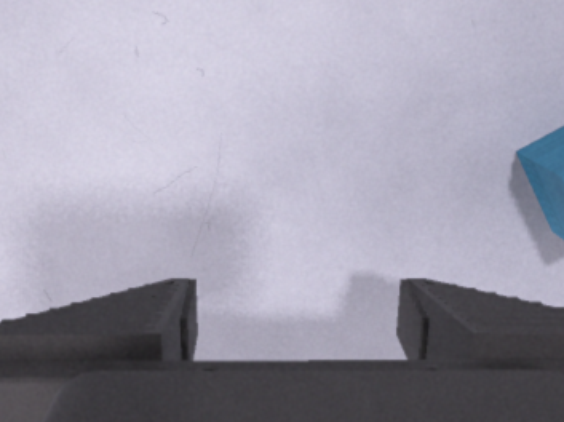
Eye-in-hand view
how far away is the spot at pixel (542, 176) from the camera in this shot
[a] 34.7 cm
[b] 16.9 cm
b
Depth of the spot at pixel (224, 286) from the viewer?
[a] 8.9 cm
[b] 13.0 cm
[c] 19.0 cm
c
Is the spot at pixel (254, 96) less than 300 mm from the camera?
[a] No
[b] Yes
b
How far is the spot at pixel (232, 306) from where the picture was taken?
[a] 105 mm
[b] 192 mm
b
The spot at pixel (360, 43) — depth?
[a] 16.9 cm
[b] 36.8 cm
a
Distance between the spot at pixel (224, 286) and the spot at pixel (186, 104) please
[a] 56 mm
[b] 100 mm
a
